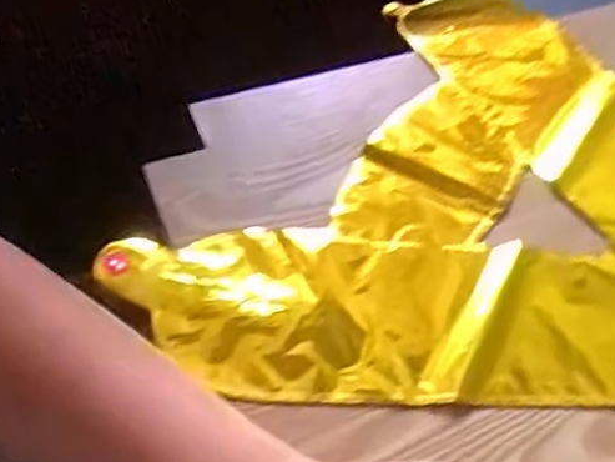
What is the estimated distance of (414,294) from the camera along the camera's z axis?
0.44 meters

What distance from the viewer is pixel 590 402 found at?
0.41 meters

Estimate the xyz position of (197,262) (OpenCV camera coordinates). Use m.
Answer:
(-0.062, 0.018, 0.440)

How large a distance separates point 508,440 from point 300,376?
0.11m

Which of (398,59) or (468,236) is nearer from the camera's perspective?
(468,236)

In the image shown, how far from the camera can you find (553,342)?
427mm

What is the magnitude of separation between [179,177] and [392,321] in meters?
0.16

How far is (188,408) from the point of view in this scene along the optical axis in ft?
0.98

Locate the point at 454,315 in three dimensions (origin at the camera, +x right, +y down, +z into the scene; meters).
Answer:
(0.083, 0.047, 0.433)

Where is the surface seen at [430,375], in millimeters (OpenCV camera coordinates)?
(65, 76, 407)

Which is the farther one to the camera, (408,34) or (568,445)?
(408,34)

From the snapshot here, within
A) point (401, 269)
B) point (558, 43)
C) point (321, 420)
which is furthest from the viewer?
point (558, 43)

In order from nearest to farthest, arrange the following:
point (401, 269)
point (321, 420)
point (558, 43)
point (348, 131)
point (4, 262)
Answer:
point (4, 262), point (321, 420), point (401, 269), point (348, 131), point (558, 43)

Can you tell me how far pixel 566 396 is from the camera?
0.41 m

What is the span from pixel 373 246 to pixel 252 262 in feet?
0.24

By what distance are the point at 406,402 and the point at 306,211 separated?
13.5 centimetres

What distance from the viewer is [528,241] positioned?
468 millimetres

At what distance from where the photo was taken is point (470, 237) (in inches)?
18.36

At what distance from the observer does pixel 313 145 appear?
0.51 metres

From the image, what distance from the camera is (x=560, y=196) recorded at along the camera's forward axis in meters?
0.49

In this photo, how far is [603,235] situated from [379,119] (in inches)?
6.40

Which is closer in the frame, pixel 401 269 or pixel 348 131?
pixel 401 269
